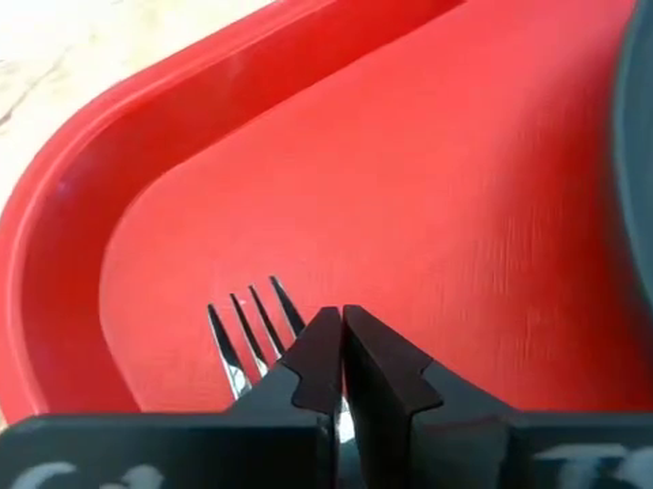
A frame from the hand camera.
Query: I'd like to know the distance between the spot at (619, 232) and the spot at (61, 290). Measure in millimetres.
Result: 143 mm.
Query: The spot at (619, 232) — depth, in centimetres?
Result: 10.6 cm.
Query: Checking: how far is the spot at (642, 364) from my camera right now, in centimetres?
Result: 13.1 cm.
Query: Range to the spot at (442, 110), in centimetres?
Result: 15.3 cm.
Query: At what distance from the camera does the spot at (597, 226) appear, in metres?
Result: 0.143 m.
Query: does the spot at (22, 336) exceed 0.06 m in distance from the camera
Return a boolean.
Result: True
